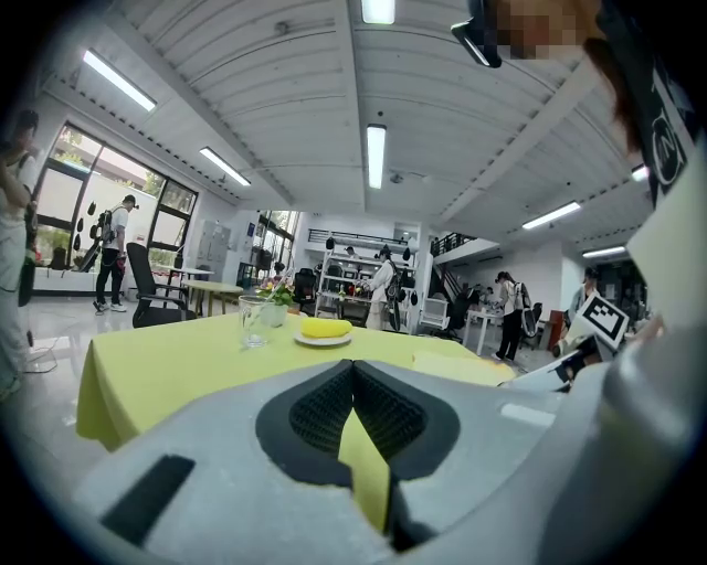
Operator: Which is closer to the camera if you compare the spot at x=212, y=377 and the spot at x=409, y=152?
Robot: Of the spot at x=212, y=377 and the spot at x=409, y=152, the camera is closer to the spot at x=212, y=377.
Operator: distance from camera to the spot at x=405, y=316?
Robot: Relative to the camera, the spot at x=405, y=316 sits at a depth of 12.0 ft.
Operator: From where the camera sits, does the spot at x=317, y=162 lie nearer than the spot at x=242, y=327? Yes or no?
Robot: No.
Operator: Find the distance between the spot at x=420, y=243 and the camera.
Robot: The image puts the spot at x=420, y=243 at a depth of 12.0 ft.
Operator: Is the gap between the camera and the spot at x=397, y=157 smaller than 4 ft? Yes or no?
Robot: No.
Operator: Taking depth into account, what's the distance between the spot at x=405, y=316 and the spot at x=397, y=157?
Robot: Measured in 3D, the distance from the spot at x=405, y=316 to the spot at x=397, y=157 is 10.3 ft.
